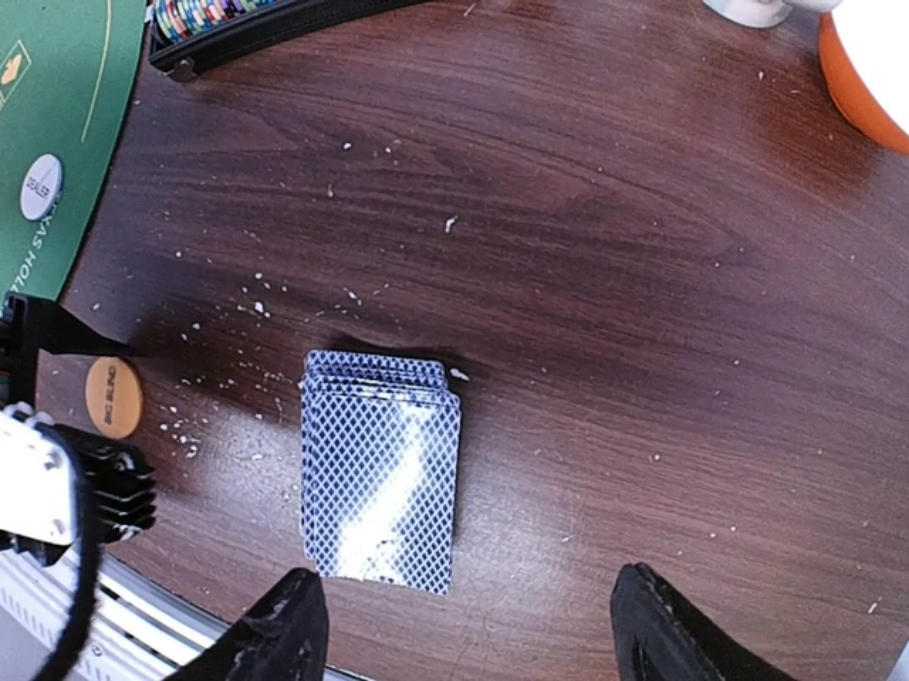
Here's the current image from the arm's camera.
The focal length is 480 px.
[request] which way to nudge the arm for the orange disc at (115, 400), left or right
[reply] The answer is left.
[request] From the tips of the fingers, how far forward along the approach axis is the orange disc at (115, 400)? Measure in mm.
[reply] 136 mm more.
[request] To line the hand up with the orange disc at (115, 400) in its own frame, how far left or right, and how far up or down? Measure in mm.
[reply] Move 205 mm left and 40 mm down.
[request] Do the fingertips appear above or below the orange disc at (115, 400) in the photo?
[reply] In the photo, the fingertips are below the orange disc at (115, 400).
